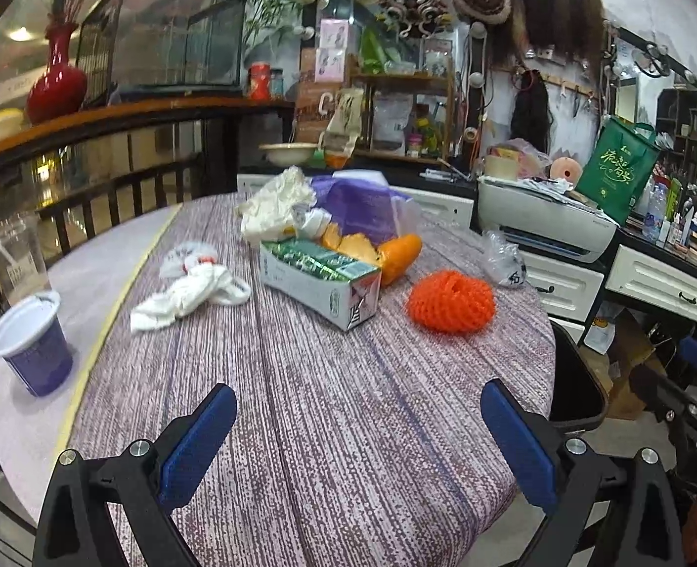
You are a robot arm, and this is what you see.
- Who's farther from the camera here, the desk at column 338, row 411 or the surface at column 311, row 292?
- The surface at column 311, row 292.
